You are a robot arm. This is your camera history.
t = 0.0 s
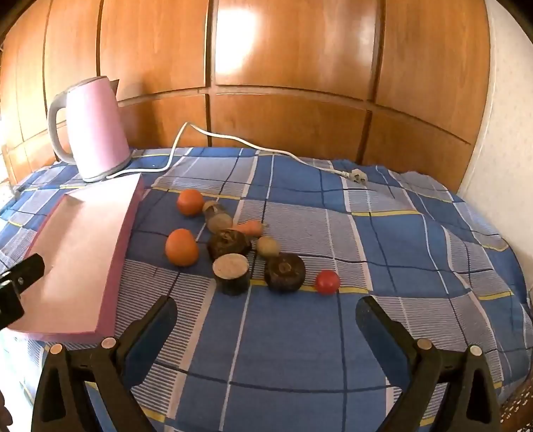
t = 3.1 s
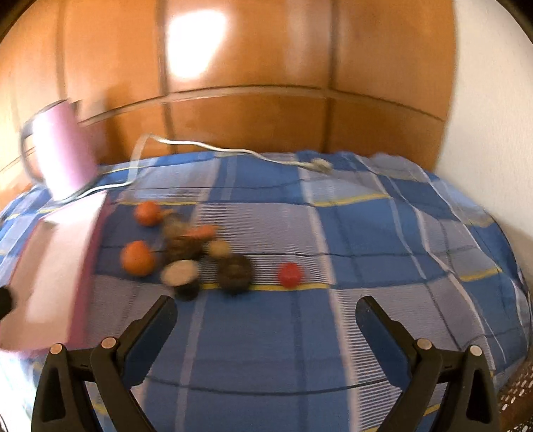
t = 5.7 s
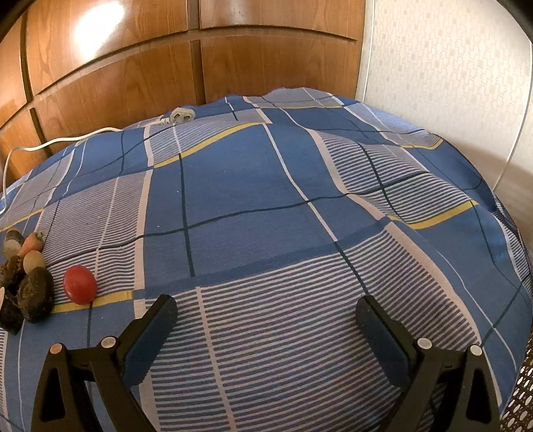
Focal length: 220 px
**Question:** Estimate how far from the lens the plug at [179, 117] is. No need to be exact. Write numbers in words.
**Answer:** Twenty-seven centimetres

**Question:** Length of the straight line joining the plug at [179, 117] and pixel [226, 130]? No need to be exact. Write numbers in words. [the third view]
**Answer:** Twelve centimetres

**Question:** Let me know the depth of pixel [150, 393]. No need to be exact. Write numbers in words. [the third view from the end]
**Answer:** Eleven centimetres

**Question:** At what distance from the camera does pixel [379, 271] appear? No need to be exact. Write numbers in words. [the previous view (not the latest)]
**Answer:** Twenty-two centimetres

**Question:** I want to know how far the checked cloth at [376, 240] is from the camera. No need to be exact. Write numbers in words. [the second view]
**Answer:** Twenty-seven centimetres

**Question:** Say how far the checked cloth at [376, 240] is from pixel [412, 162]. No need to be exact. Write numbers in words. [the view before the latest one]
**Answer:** Thirty-six centimetres

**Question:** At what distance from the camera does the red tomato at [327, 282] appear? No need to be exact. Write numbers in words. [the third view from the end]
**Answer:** Twenty centimetres

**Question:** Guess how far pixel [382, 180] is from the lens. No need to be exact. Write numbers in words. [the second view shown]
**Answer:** Forty centimetres

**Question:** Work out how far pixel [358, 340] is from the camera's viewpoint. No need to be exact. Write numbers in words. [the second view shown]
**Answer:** Sixteen centimetres

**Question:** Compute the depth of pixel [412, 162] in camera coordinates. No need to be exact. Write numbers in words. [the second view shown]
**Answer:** Forty-seven centimetres

